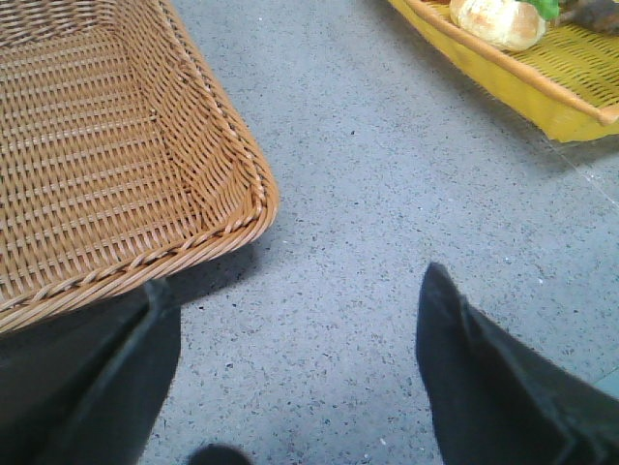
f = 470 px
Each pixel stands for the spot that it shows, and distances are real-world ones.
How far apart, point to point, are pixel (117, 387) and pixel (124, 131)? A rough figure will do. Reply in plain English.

The distance from pixel (117, 387) to pixel (124, 131) is 0.31 meters.

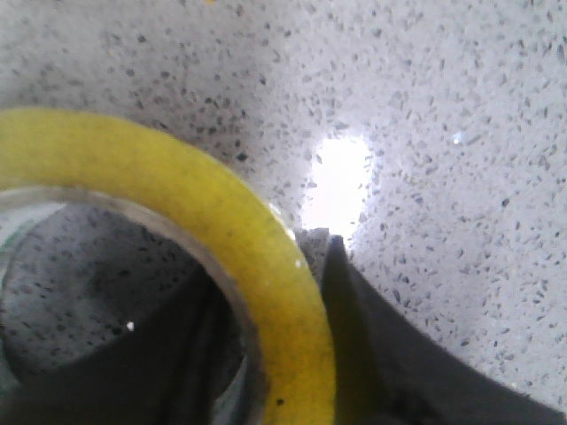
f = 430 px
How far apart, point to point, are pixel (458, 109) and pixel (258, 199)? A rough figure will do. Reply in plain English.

The distance from pixel (458, 109) to pixel (258, 199) is 0.08 meters.

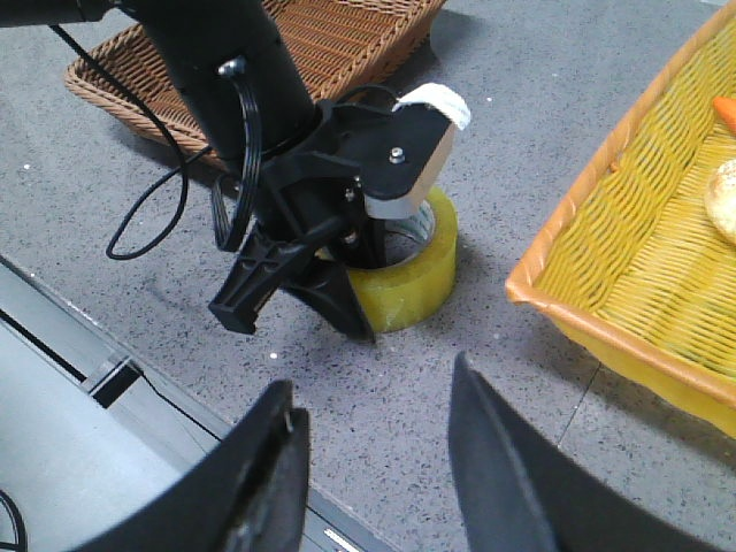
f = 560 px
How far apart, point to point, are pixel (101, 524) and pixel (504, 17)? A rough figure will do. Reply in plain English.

The distance from pixel (101, 524) to pixel (504, 17) is 1.18 meters.

